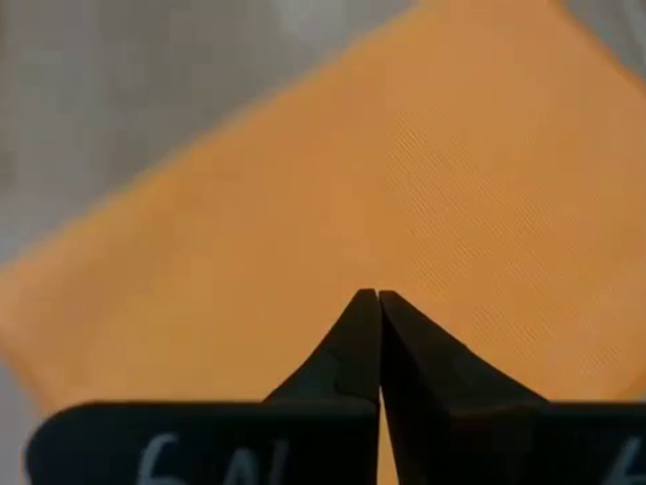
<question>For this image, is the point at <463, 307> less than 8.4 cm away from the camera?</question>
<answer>Nope</answer>
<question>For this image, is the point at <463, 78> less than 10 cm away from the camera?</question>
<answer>Nope</answer>
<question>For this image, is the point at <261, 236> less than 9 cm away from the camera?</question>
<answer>Nope</answer>
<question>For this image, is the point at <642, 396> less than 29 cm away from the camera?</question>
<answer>Yep</answer>
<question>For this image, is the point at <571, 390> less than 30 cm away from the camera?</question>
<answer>Yep</answer>
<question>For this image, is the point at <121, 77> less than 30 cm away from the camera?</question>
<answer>Yep</answer>
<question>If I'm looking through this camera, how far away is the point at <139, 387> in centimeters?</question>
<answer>18.5 cm</answer>
